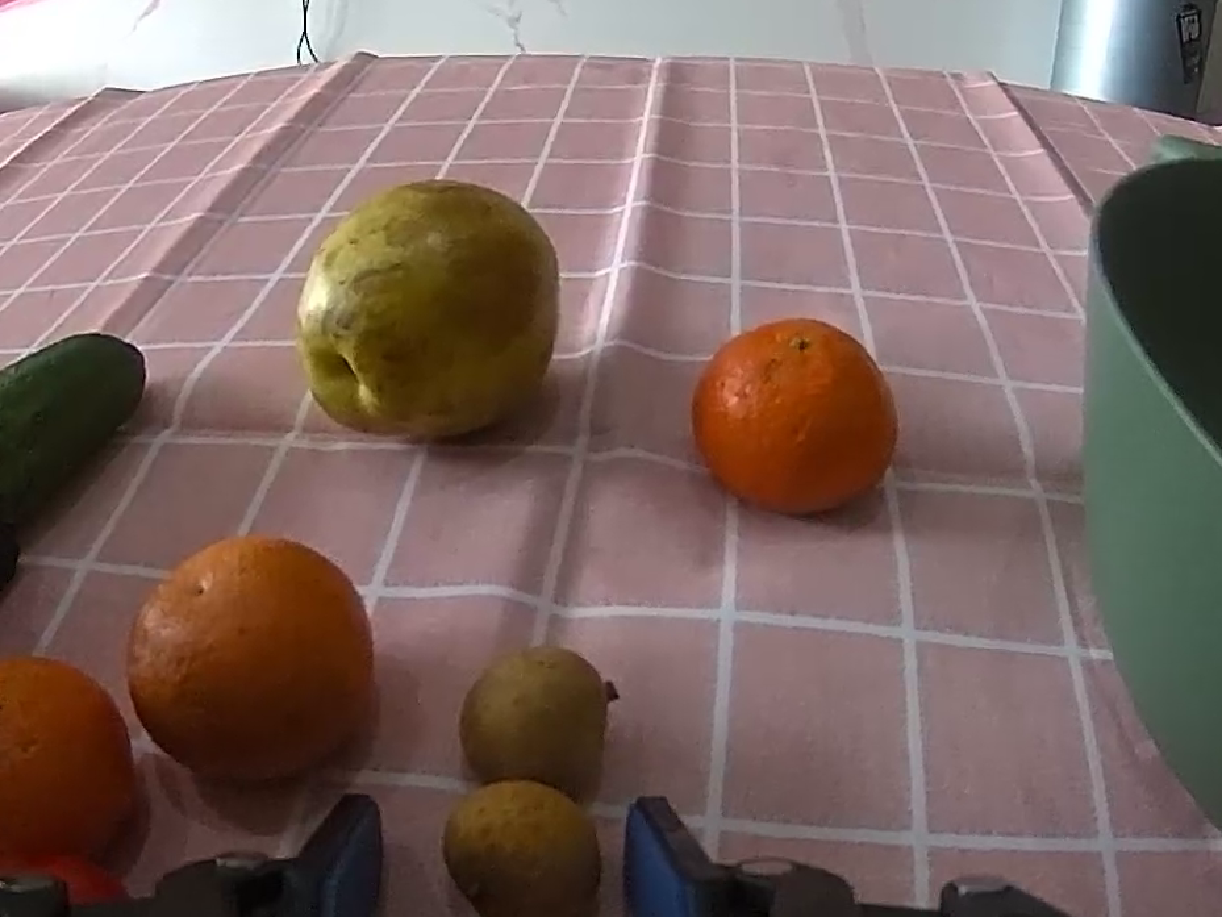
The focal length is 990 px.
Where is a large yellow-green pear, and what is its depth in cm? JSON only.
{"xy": [429, 296], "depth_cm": 20.8}
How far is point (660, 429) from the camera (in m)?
0.243
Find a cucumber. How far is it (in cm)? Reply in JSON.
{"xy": [12, 438], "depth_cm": 23.0}
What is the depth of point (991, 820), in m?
0.165
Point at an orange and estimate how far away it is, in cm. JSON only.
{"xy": [254, 646], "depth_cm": 16.3}
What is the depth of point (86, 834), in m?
0.161
